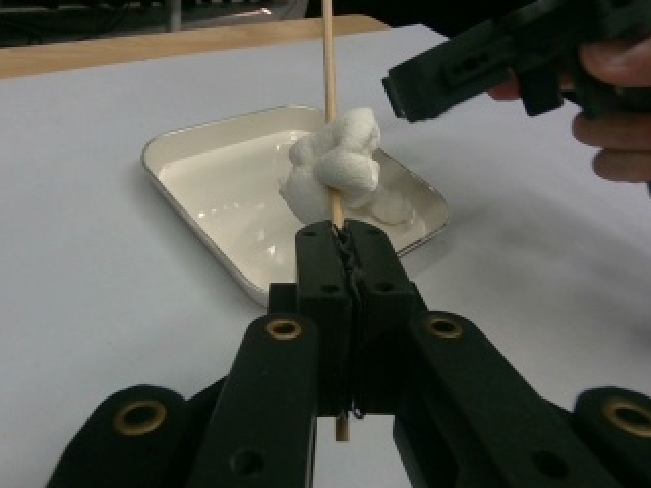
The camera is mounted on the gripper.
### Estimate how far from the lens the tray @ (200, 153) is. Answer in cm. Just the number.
28.9

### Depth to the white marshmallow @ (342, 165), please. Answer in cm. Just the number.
12.4

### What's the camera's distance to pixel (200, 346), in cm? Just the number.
19.4

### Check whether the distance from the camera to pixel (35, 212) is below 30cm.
Yes

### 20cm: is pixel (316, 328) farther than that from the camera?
No

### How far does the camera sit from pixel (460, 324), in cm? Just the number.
7.6

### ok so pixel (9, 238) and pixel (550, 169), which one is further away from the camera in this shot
pixel (550, 169)

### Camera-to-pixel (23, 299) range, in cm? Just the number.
18.9

